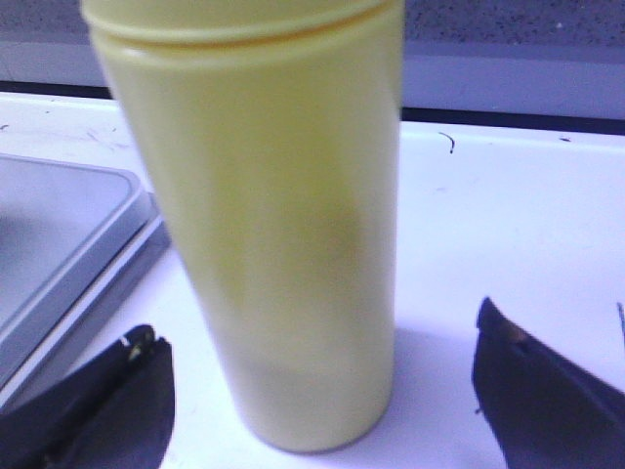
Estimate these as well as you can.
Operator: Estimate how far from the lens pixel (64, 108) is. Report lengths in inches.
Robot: Approximately 16.4 inches.
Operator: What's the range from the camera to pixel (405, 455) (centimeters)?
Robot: Pixel (405, 455) sits about 16.8 centimeters away.
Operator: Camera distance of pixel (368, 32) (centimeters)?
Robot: I'd say 8.3 centimeters.
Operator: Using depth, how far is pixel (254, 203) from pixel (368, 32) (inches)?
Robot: The distance is about 1.5 inches.
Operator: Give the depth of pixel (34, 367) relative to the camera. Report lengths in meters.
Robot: Close to 0.189 meters.
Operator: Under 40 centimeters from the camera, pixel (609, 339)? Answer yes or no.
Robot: Yes
